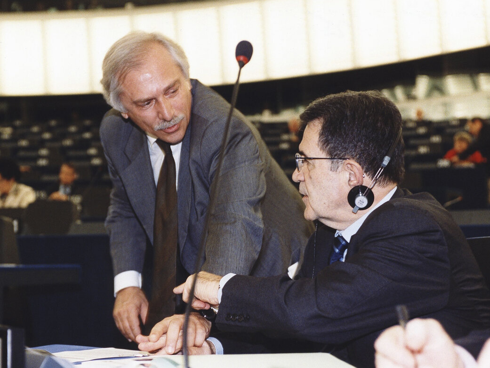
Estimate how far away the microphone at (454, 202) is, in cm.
417.6
